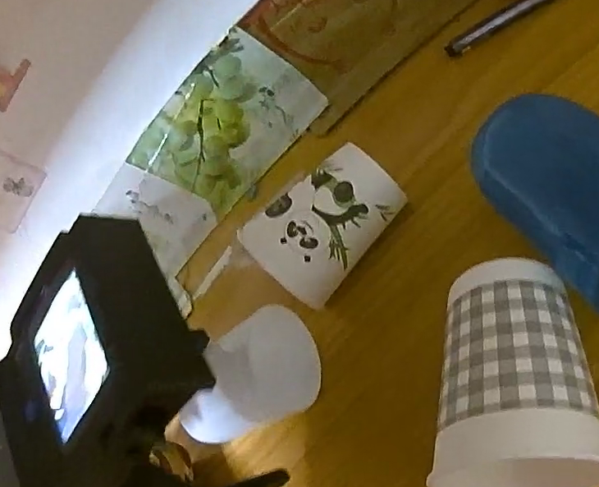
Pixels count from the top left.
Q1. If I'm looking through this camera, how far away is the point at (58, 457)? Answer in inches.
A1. 6.5 in

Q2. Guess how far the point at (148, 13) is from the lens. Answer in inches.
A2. 15.2 in

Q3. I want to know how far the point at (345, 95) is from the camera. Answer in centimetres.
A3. 42.1 cm

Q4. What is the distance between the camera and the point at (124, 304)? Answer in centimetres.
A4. 18.0 cm

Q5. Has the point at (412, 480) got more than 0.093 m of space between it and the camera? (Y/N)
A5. Y

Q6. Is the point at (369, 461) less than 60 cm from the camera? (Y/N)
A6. Y

